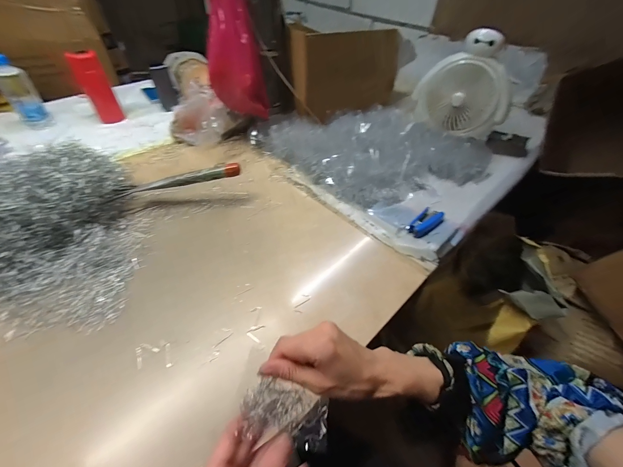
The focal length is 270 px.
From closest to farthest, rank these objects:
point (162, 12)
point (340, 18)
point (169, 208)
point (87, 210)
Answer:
point (87, 210), point (169, 208), point (340, 18), point (162, 12)

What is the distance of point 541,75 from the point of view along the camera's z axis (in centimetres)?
118.4

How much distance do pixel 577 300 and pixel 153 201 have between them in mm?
1282

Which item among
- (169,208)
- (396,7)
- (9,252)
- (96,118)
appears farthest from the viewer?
(396,7)

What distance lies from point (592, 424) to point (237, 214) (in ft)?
1.86

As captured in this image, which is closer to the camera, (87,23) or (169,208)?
(169,208)

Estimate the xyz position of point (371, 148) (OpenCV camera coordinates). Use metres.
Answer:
(0.156, -0.222, 0.706)

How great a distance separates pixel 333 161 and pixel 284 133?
0.15 m

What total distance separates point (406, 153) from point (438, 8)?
117.9cm

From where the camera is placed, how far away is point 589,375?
0.29 meters

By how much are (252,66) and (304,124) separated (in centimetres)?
19.0

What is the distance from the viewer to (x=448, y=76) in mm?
799

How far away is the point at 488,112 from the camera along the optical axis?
28.99 inches

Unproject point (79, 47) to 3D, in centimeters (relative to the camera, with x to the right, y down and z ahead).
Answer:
(-109.7, -88.3, 129.0)

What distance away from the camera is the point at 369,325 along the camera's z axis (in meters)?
0.44

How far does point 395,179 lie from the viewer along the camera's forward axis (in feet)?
2.20

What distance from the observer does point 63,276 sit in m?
0.44

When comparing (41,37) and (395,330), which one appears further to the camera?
(41,37)

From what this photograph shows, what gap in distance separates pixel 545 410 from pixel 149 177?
76.0cm

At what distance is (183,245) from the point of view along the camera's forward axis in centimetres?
52.0

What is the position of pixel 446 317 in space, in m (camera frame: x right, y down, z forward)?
(0.472, 0.293, 0.949)

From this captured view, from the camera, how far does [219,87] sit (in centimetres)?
65.7

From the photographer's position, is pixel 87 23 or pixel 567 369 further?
pixel 87 23
